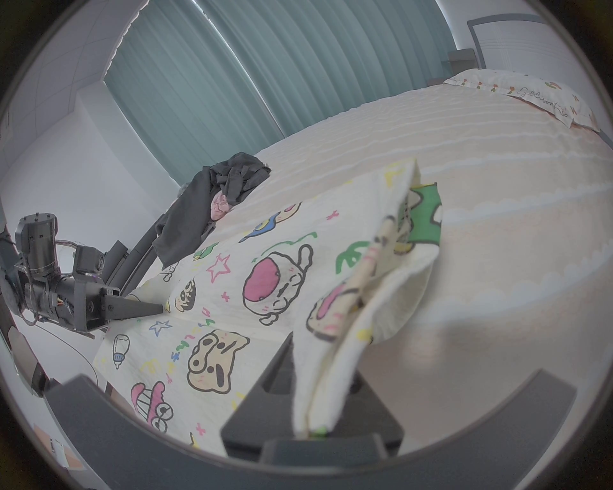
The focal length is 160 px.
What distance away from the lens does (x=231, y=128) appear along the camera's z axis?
1.311 metres

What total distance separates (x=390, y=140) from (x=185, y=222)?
1.564 feet

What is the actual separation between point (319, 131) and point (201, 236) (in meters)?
0.664

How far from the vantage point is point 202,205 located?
15.24 inches

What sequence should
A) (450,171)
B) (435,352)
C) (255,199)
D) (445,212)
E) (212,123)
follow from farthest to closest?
(212,123), (255,199), (450,171), (445,212), (435,352)

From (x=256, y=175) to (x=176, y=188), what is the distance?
2.301 metres

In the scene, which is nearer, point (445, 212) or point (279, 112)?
point (445, 212)

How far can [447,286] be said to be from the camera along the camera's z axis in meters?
0.079

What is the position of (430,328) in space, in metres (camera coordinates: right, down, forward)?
(0.069, 0.046, 0.072)

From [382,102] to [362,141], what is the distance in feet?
2.191

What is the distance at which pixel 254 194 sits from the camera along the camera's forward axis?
15.69 inches

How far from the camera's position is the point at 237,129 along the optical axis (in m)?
1.318

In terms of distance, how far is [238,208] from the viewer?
1.282 feet

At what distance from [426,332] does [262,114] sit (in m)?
1.700

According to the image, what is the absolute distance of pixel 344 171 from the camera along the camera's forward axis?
0.246m

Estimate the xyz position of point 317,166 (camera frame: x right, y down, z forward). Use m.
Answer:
(0.022, -0.162, 0.319)

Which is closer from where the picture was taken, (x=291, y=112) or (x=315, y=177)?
(x=315, y=177)

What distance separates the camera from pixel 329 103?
1061mm

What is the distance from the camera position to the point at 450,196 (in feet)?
0.393

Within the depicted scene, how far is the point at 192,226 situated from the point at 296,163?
312 mm

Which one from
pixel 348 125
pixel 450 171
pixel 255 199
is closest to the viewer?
pixel 450 171

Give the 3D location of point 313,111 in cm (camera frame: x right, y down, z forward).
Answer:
(5.5, -110.3, 113.0)

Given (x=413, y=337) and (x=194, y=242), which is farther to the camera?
(x=194, y=242)
